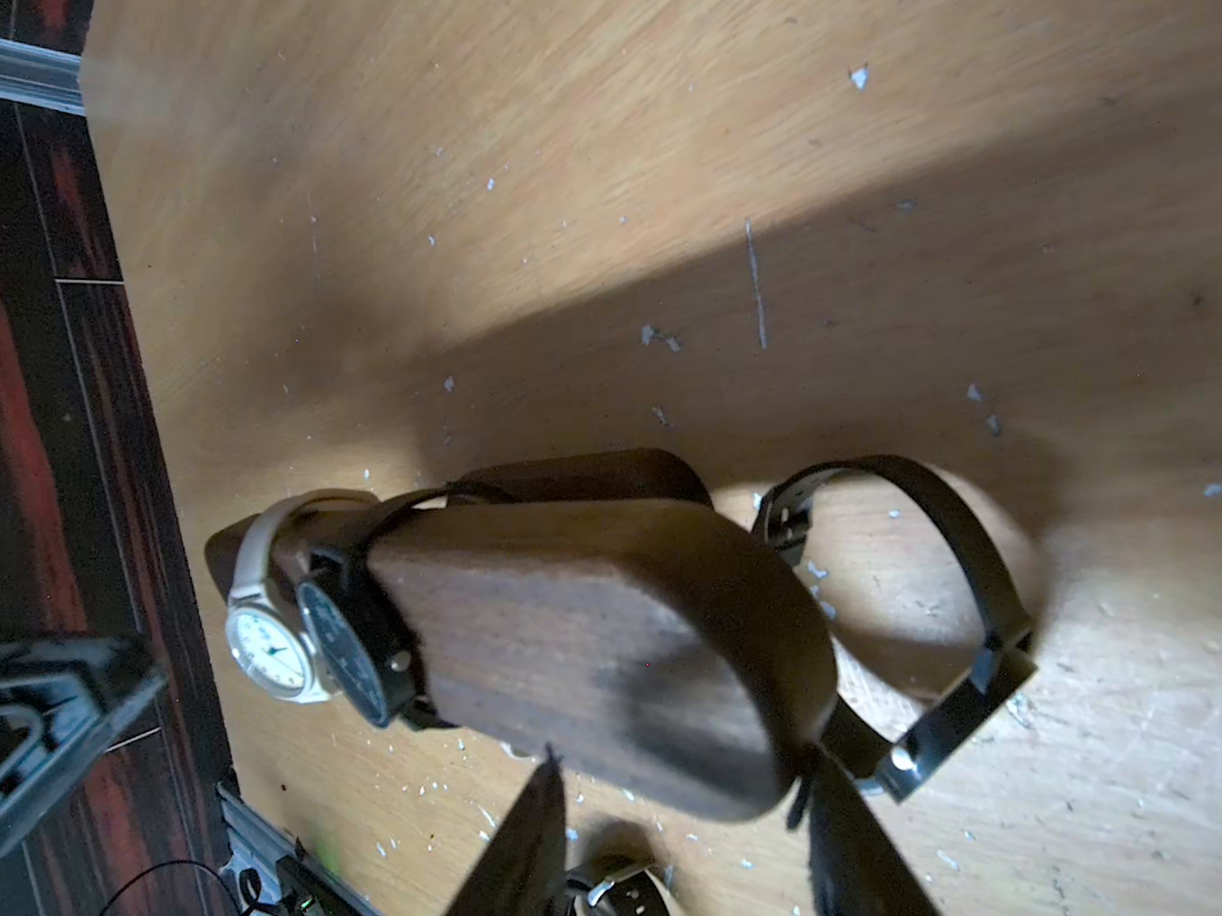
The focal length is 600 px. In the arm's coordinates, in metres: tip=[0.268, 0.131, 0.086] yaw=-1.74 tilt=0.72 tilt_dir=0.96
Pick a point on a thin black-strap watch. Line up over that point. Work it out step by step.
Thin black-strap watch: at (995, 595)
Going straight down, the gripper lands at: (675, 791)
Gap right in the picture ≈ 0.032 m
Gap up in the picture ≈ 0.021 m
Picture right, in the arm's axes = (cos(yaw), sin(yaw)) = (cos(-1.74), sin(-1.74)) = (-0.168, -0.986)
Picture up, in the arm's axes = (-sin(yaw), cos(yaw)) = (0.986, -0.168)
Move = gap right * picture right + gap up * picture up = 0.032 * (-0.168, -0.986) + 0.021 * (0.986, -0.168) = (0.015, -0.035) m
Goal = tip + move = (0.268, 0.131) + (0.015, -0.035) = (0.283, 0.096) m
Distance to move = sqrt(0.015^2 + (-0.035)^2) = 0.038 m
Lined up already (within 0.02 m)? 0.038 >= 0.02, so no
